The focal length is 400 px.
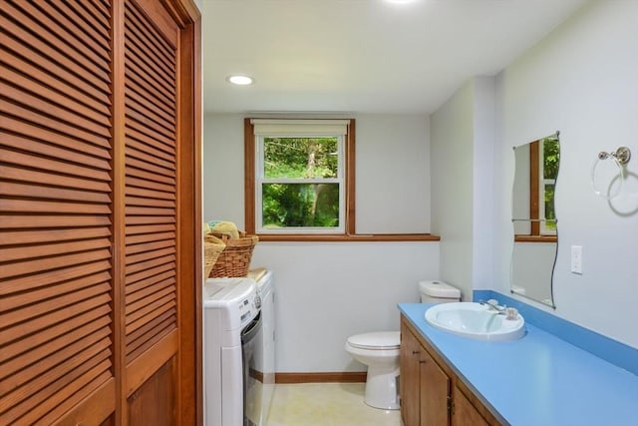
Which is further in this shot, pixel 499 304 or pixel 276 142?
pixel 276 142

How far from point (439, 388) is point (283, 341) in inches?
69.9

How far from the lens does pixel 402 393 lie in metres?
2.47

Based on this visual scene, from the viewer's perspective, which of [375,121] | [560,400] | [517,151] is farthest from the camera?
[375,121]

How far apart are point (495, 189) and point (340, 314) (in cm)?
157

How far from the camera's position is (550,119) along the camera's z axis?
75.2 inches

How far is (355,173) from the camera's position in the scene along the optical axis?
3.48 metres

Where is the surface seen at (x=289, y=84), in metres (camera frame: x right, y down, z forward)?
(-0.19, -0.85, 2.66)

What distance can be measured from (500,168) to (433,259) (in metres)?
1.09

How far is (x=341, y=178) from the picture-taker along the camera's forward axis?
3.53m

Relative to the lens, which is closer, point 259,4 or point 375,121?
point 259,4

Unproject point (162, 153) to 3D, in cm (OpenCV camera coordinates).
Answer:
(-52, -20, 133)

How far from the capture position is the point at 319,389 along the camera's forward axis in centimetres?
320

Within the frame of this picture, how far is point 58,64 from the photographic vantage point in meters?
0.76

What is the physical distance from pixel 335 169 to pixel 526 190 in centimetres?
174

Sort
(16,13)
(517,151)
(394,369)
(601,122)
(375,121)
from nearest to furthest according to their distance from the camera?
1. (16,13)
2. (601,122)
3. (517,151)
4. (394,369)
5. (375,121)

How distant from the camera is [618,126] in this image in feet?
4.86

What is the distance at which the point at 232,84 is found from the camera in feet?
8.70

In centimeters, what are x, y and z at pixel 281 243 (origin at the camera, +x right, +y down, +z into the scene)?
(-30, 25, 328)

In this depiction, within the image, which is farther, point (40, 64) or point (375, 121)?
point (375, 121)

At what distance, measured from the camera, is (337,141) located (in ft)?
11.6

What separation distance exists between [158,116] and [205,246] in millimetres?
879

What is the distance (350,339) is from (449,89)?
1902 millimetres
